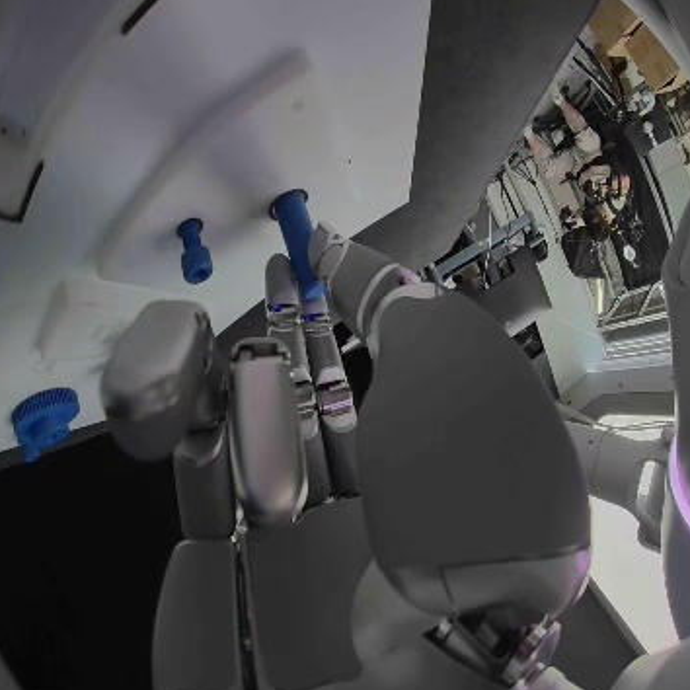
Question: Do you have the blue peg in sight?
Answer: Yes.

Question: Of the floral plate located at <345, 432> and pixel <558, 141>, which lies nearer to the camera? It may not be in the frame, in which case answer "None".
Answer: None

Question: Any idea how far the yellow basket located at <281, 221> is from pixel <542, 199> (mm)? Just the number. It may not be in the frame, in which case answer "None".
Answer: None

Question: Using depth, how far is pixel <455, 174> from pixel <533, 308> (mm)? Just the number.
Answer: 1349

